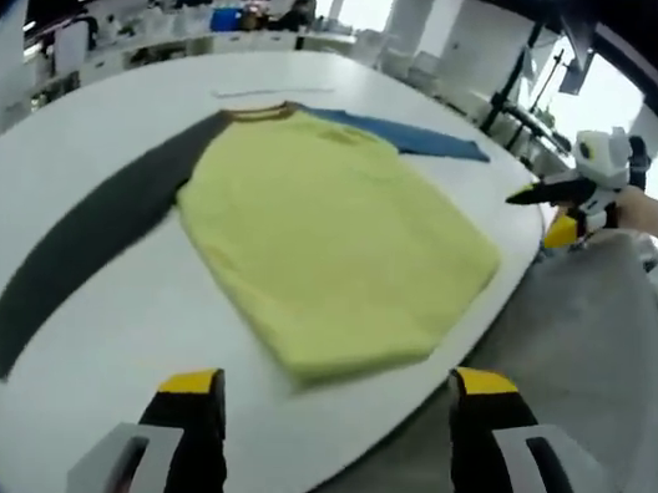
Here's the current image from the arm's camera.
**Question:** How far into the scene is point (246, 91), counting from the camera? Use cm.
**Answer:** 47.0cm from the camera.

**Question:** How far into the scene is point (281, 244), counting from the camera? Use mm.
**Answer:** 221mm from the camera.

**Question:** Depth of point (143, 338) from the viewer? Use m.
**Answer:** Looks like 0.143m.

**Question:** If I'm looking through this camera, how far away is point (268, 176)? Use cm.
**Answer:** I'd say 27.9cm.

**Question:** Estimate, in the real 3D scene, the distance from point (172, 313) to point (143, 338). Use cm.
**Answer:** Roughly 3.0cm in a straight line.

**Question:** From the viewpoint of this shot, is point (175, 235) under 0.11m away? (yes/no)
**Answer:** No

